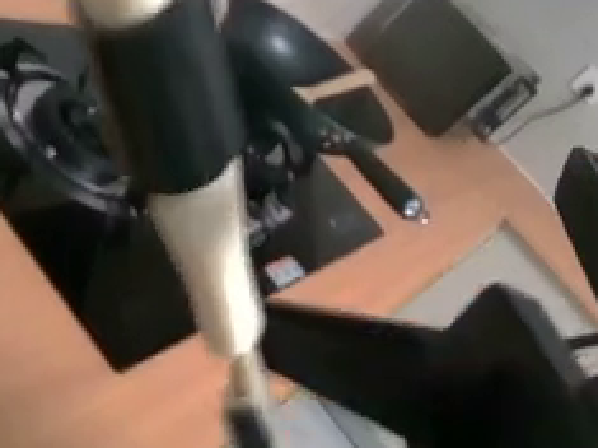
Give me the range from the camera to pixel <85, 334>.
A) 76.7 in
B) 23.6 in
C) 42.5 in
B)
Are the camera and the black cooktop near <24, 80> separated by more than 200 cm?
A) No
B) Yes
A)
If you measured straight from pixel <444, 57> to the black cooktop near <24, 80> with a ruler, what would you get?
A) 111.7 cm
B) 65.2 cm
A)
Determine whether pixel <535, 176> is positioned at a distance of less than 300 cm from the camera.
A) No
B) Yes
B)
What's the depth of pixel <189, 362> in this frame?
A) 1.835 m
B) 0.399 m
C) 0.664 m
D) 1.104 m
C)
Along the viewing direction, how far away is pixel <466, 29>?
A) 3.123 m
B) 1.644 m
B)
